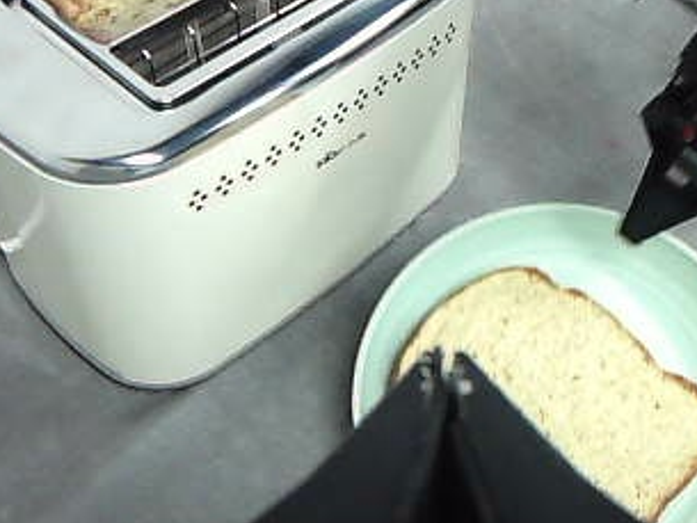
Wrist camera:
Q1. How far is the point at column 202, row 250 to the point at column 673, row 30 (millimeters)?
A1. approximately 437 millimeters

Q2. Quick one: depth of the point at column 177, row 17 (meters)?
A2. approximately 0.471 meters

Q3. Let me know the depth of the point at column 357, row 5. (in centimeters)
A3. approximately 46.7 centimeters

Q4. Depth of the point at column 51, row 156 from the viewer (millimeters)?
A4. approximately 418 millimeters

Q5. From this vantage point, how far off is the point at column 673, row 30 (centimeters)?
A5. approximately 73.8 centimeters

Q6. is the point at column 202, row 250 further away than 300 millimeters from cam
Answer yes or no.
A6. yes

